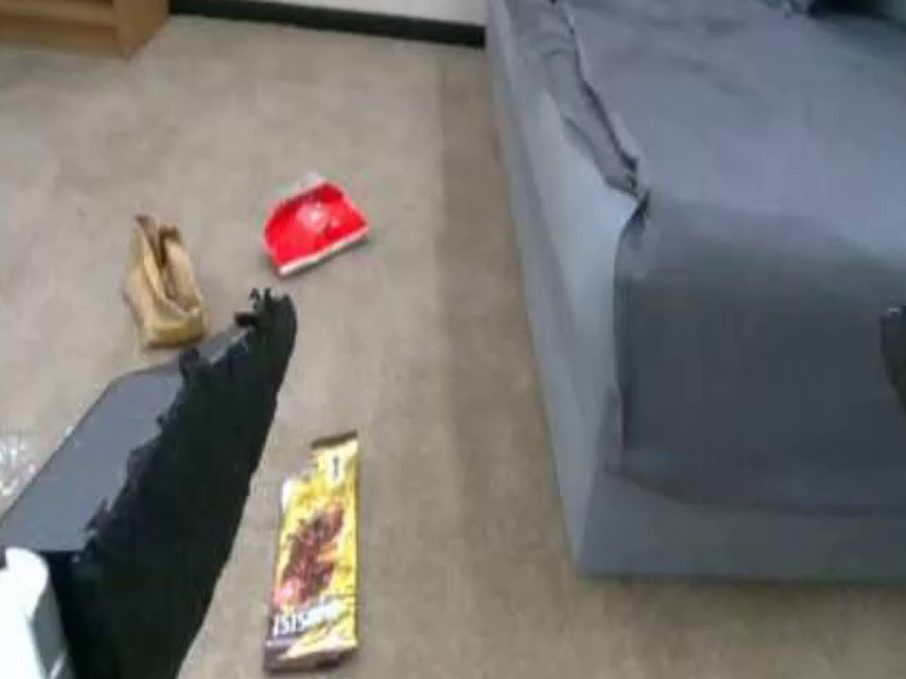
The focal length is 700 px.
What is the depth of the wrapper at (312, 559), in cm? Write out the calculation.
Real span ≈ 20.0 cm
Edges: (312, 444), (312, 668)
Apparent span = 668 - 444 = 224 px
Depth = focal length * real span / apparent span = 700 * 20.0 / 224 = 62.5 cm
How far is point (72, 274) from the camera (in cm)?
93.9
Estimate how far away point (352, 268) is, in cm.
104.1
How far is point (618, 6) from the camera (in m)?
0.947
